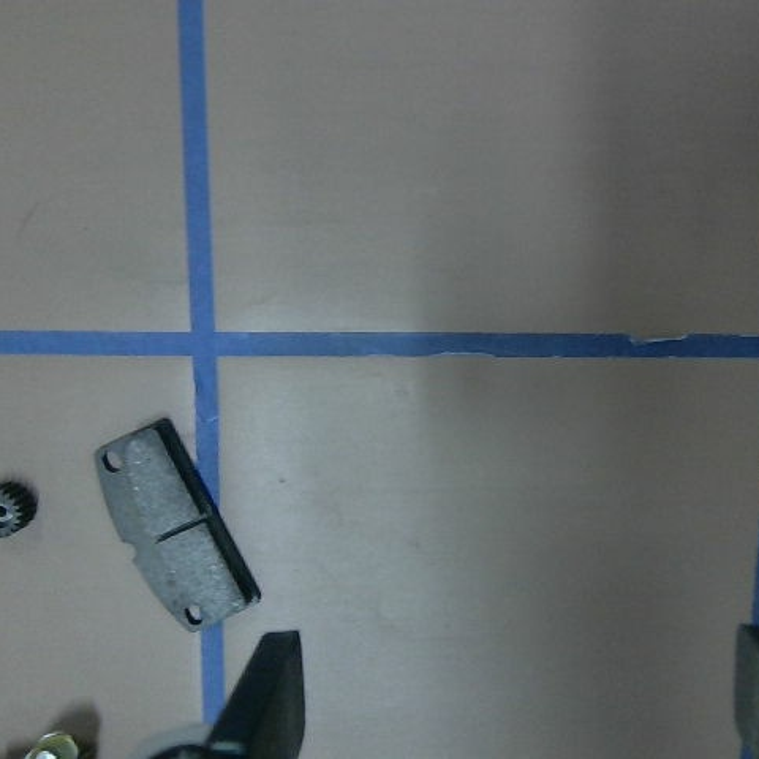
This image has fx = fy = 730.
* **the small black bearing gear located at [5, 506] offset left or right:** Left by 0.204 m
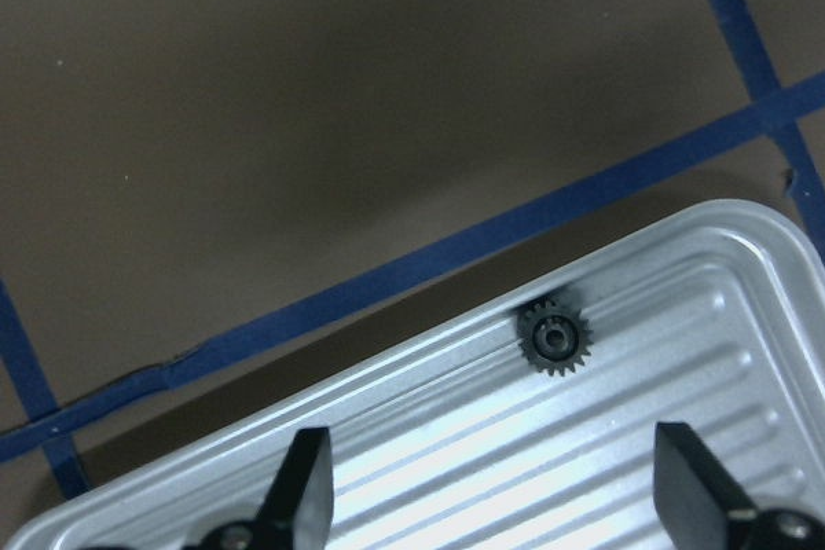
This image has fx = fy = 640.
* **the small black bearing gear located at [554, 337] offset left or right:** Right by 0.021 m
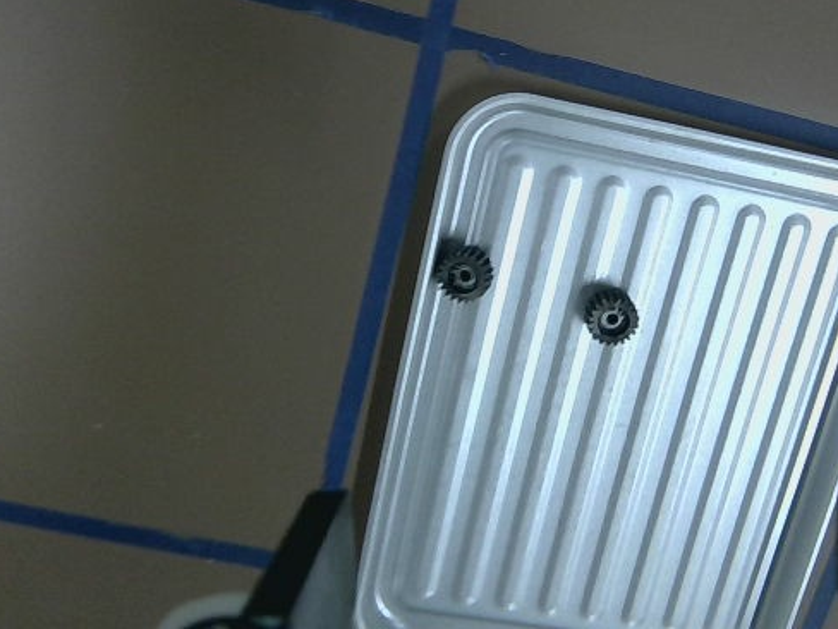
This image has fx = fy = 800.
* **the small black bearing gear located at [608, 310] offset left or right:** Right by 0.019 m
